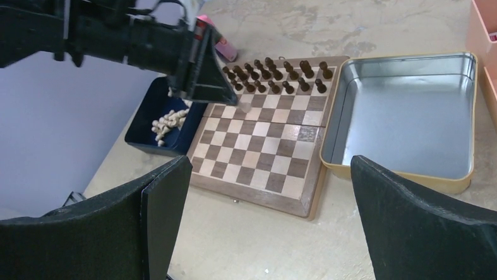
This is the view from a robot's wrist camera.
Prompt: What's the sideways correction so the jaws line up with the board located at (x=252, y=194)?
Options: 31 mm to the left | 31 mm to the right
Response: 31 mm to the left

Prompt: Along the approach vector, what's the offset from the TCP to the board located at (x=252, y=194)?
Options: 54 mm | 557 mm | 118 mm | 257 mm
Response: 118 mm

